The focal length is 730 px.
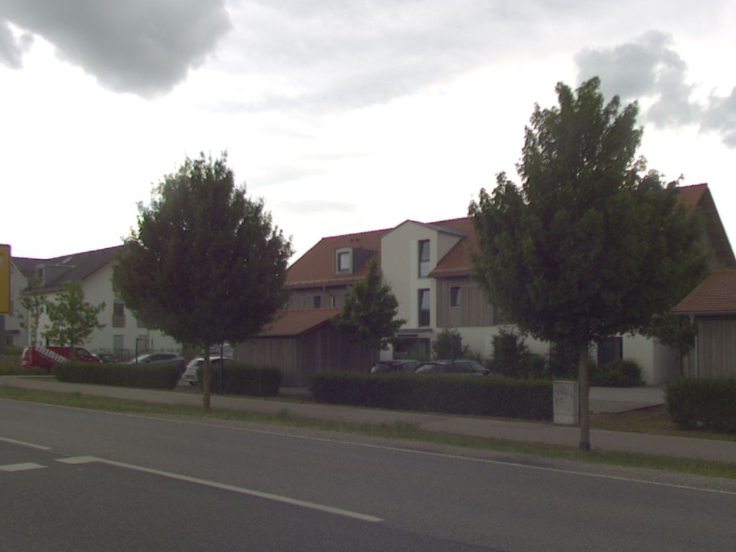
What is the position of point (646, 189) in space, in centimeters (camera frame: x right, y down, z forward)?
(497, -150, 1318)

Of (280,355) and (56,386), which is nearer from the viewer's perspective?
(280,355)

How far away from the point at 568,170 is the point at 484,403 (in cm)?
998

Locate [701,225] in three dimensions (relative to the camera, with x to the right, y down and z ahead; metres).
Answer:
(5.94, -0.88, 13.14)

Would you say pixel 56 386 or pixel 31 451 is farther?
pixel 56 386

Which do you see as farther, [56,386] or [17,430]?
[56,386]

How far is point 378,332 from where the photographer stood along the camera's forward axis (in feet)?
100

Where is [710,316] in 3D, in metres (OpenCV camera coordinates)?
(8.50, 0.99, 18.11)

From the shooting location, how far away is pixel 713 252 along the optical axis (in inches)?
528

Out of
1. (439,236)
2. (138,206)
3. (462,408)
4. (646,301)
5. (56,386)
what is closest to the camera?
(646,301)

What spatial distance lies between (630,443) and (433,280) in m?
25.8

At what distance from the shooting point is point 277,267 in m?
22.0

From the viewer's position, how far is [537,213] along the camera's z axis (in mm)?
12478

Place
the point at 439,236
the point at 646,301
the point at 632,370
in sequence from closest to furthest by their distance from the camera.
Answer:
the point at 646,301 → the point at 632,370 → the point at 439,236

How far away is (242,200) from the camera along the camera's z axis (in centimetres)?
2282

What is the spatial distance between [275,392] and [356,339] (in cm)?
430

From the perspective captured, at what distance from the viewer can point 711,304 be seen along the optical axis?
18.5 meters

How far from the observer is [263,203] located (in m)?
22.3

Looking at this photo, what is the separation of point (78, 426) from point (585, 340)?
31.2ft

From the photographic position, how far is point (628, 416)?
69.9ft

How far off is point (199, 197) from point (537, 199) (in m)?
11.1

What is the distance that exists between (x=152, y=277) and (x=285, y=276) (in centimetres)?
406

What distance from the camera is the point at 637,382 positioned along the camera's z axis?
3245 cm
